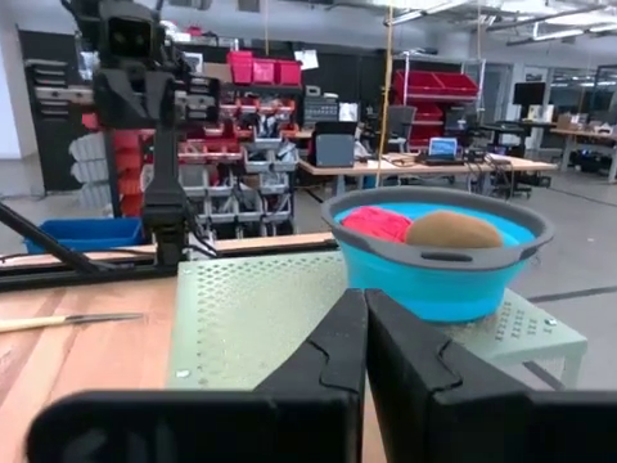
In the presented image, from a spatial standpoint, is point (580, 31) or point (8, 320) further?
point (580, 31)

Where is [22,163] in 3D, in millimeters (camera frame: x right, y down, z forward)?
(-3031, -715, 4495)

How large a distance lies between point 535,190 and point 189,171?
478.3cm

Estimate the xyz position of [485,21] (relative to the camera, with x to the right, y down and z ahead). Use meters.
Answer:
(2.216, -2.633, 5.157)

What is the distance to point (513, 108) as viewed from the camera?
5.325 metres

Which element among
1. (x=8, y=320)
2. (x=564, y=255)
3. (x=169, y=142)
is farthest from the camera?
(x=564, y=255)

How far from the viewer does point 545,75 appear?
17.289ft

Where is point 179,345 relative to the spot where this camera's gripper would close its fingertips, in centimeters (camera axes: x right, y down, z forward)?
(-11.0, 6.5, 20.3)

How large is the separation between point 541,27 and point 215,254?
19.493 ft

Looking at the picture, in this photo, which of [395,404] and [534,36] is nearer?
[395,404]

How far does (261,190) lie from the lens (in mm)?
2538

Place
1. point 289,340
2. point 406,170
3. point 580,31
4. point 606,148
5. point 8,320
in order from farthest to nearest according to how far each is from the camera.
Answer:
point 606,148 → point 580,31 → point 406,170 → point 8,320 → point 289,340

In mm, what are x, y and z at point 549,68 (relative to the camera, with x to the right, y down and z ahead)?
(3099, -2090, 5256)

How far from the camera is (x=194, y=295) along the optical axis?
1.282ft

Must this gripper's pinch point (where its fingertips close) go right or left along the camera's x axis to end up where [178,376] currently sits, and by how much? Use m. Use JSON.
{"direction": "left", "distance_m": 0.100}

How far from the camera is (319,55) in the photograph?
5.051 metres

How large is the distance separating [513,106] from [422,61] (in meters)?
1.319

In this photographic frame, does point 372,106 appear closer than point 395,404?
No

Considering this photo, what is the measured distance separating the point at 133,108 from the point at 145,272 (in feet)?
1.438

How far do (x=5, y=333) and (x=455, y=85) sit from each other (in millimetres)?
5383

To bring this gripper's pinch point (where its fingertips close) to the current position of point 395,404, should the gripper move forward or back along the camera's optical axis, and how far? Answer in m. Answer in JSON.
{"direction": "back", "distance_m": 0.033}

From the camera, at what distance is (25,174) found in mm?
4505

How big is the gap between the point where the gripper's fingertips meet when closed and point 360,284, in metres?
0.255

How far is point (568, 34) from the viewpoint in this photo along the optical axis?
5047 millimetres

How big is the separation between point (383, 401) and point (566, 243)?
4216 millimetres

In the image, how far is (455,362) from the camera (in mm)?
66

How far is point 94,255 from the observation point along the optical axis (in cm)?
89.0
